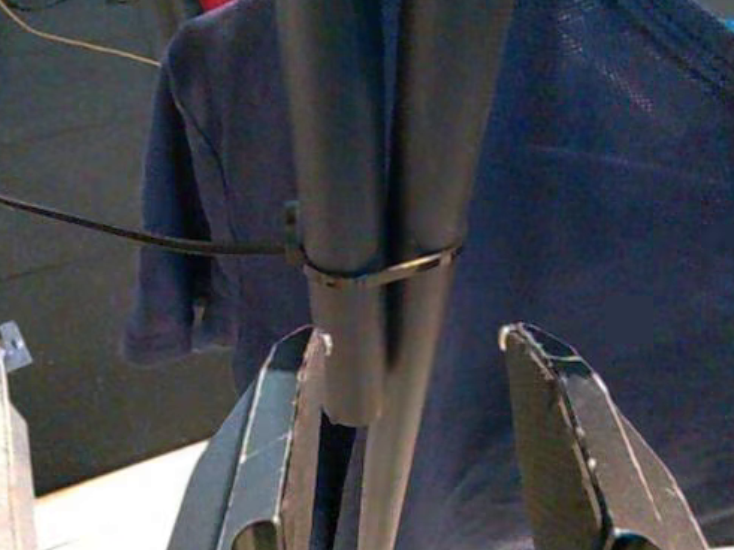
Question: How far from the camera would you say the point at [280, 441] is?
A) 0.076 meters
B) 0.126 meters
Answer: A

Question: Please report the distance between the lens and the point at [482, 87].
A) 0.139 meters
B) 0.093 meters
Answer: B

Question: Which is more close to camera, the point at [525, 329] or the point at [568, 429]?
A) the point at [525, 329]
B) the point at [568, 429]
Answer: B

